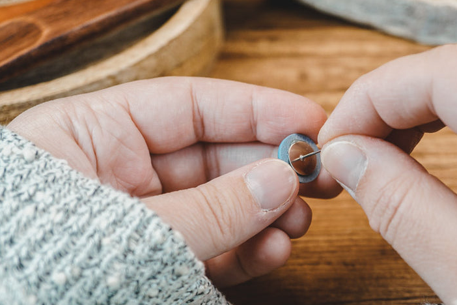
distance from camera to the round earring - 6.4 in.
